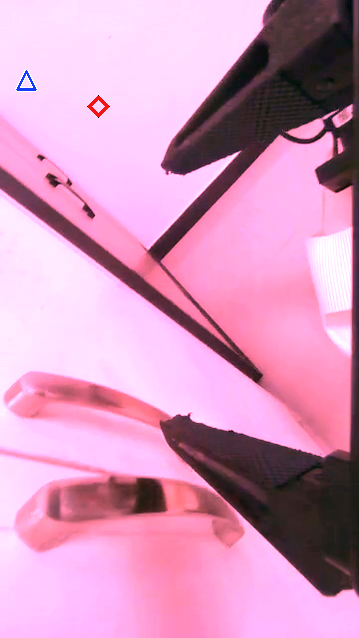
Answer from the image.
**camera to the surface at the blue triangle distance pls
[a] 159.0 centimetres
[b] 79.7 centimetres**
b

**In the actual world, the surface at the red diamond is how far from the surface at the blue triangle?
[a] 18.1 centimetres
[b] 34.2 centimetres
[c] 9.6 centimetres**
a

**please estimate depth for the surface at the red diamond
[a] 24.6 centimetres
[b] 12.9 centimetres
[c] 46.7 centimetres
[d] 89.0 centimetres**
d

